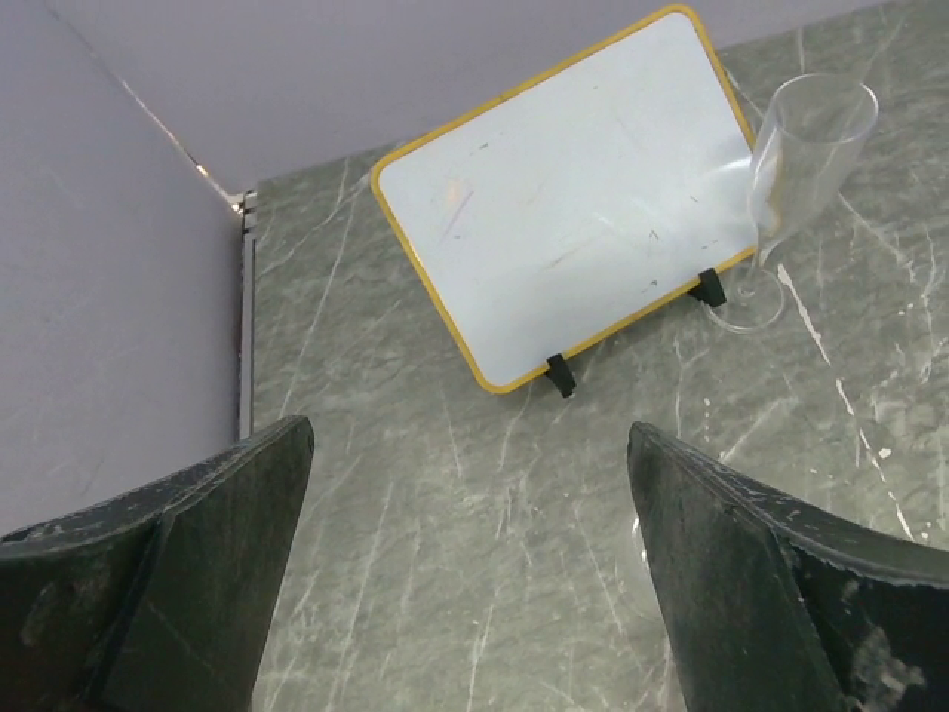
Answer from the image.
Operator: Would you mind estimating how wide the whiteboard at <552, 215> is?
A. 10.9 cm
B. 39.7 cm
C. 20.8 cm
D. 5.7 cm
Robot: C.
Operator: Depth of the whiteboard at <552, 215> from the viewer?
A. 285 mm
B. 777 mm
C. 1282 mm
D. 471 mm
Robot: D.
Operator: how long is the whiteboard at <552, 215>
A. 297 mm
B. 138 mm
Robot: A.
